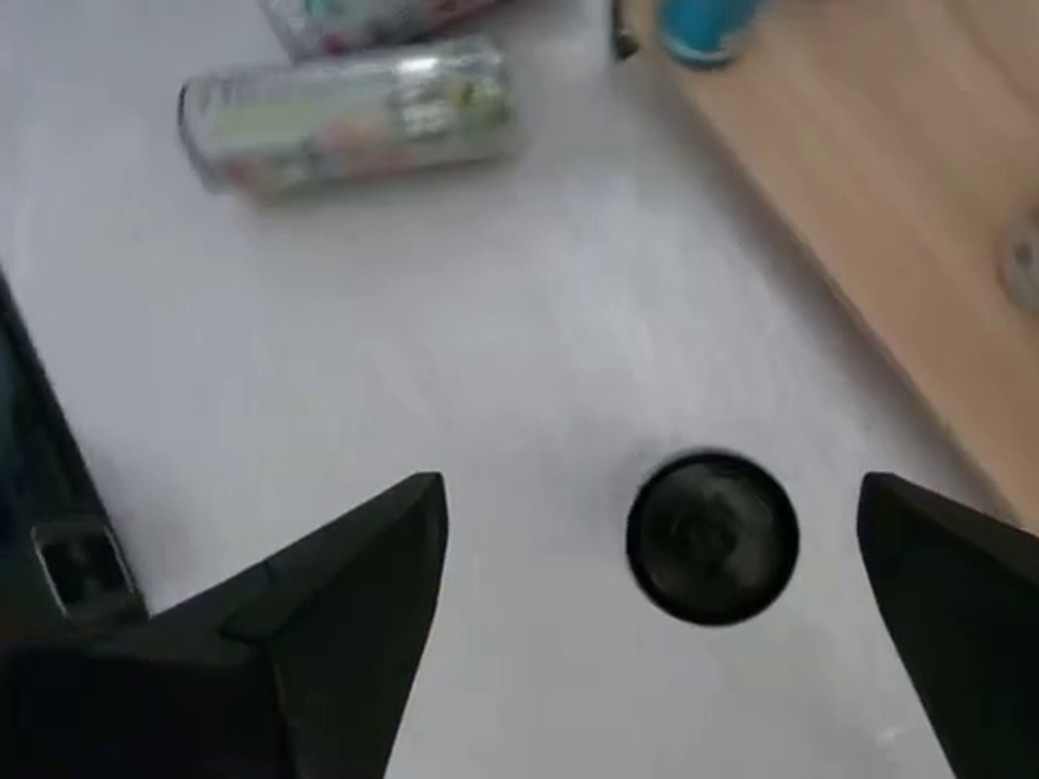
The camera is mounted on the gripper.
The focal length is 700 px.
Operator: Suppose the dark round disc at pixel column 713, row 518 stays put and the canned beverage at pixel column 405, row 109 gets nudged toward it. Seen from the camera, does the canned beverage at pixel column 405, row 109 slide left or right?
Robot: Right.
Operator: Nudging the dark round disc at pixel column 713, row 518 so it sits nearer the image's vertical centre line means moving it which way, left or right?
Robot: Left.
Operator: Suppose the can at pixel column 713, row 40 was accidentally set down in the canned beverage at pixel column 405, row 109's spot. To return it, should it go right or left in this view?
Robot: Right.
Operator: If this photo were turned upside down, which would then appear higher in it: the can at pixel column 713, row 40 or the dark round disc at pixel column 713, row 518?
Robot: The dark round disc.
